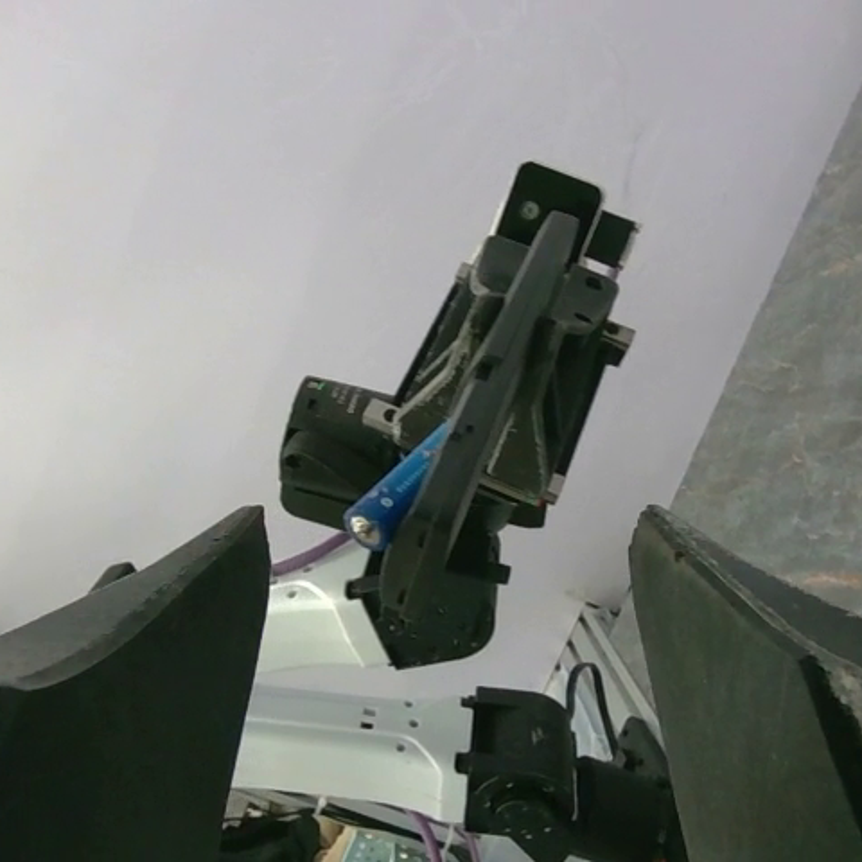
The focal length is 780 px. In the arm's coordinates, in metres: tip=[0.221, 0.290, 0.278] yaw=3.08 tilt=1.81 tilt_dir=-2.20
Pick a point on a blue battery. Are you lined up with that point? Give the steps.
Blue battery: at (397, 485)
Spot straight below the gripper: (449, 520)
Offset right in the picture ≈ -0.003 m
Offset up in the picture ≈ 0.016 m
Picture right, in the arm's axes = (cos(yaw), sin(yaw)) = (cos(3.08), sin(3.08)) = (-0.998, 0.062)
Picture up, in the arm's axes = (-sin(yaw), cos(yaw)) = (-0.062, -0.998)
Move = offset right * picture right + offset up * picture up = -0.003 * (-0.998, 0.062) + 0.016 * (-0.062, -0.998) = (0.002, -0.016) m
Target = tip + move = (0.221, 0.290) + (0.002, -0.016) = (0.223, 0.274) m
Length of the move = sqrt(0.002^2 + (-0.016)^2) = 0.016 m
Lined up (within 0.02 m)? 0.016 < 0.02, so yes
